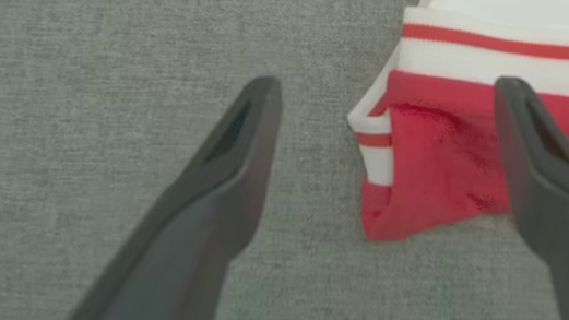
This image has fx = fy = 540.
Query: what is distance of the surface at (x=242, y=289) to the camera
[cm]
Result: about 15.7 cm
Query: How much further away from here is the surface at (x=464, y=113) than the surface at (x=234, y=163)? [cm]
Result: about 4.2 cm
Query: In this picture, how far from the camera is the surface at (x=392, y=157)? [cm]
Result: about 13.9 cm
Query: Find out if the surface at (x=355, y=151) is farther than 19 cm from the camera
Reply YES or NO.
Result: NO
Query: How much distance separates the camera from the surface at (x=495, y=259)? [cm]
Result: about 14.7 cm
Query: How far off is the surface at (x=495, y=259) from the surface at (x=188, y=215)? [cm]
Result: about 10.1 cm
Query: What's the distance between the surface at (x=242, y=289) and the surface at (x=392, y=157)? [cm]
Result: about 5.6 cm
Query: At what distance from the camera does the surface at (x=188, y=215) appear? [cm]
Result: about 7.9 cm
